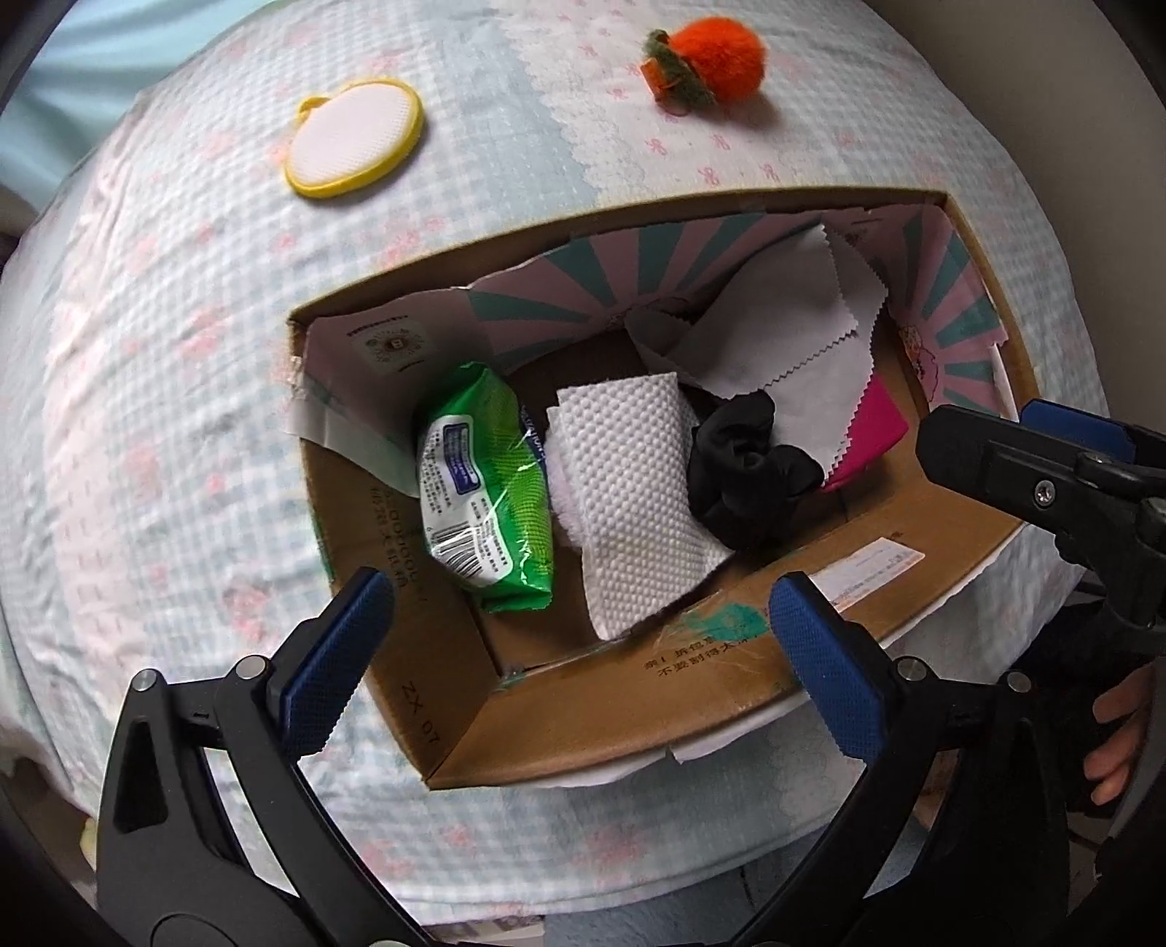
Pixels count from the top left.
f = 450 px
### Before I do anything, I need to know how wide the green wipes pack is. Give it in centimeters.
5.0 centimetres.

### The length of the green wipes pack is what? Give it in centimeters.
10.5 centimetres.

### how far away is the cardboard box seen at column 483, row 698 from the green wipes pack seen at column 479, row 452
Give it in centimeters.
10.8 centimetres.

